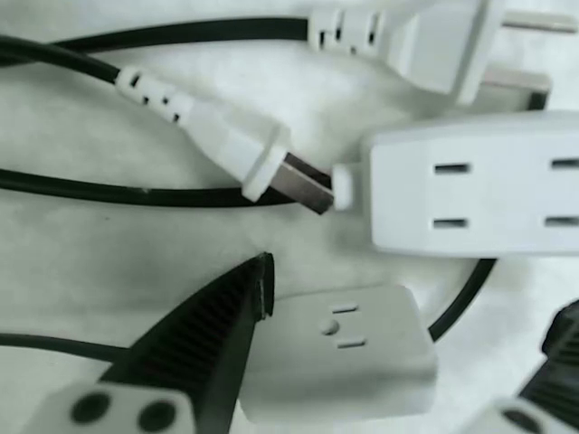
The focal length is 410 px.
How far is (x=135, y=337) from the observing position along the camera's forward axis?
0.14 metres

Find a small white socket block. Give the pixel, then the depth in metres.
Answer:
(335,363), 0.100 metres

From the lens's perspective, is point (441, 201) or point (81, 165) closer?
point (441, 201)

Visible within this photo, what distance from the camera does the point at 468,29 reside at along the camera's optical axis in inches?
3.38

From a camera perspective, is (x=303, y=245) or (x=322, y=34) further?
(x=303, y=245)

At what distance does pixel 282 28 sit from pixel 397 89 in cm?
3.1

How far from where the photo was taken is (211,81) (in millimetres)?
102

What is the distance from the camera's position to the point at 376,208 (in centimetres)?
9.3

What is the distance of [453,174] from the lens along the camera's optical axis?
87 millimetres

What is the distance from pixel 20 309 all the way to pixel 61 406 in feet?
0.28

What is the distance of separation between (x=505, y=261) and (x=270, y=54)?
0.282 feet

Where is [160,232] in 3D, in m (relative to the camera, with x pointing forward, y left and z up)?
(0.119, 0.036, -0.006)

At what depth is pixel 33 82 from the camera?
4.11 inches

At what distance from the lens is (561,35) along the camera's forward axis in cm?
9.3

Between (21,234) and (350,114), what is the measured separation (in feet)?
0.33

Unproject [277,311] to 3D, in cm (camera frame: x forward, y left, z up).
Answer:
(11.9, 0.2, -2.9)

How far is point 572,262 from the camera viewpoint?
0.12 m

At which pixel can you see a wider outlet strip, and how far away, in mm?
(470, 193), 88 mm
